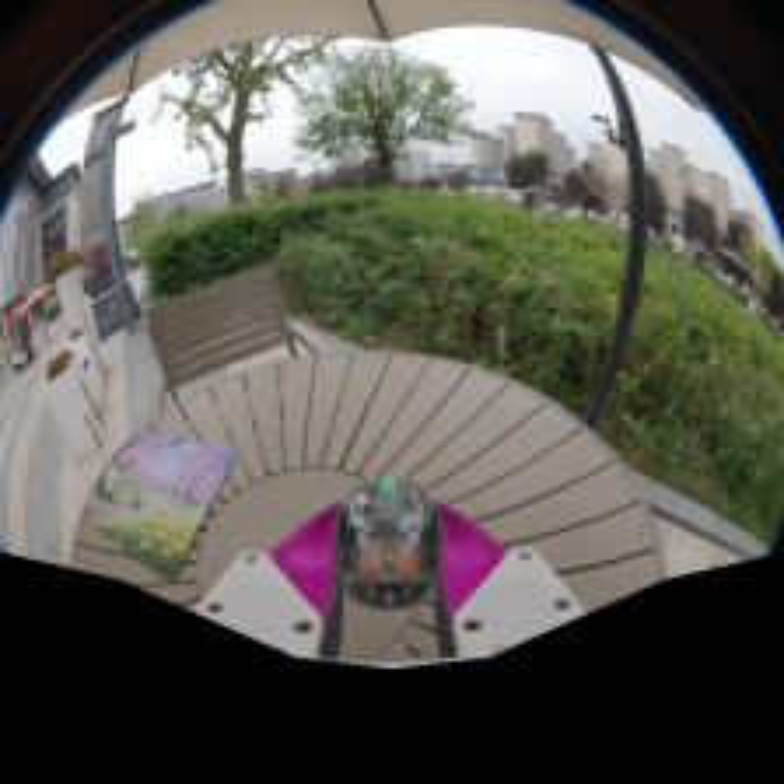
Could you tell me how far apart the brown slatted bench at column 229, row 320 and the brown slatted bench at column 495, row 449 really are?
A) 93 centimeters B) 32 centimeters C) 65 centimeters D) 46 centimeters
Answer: A
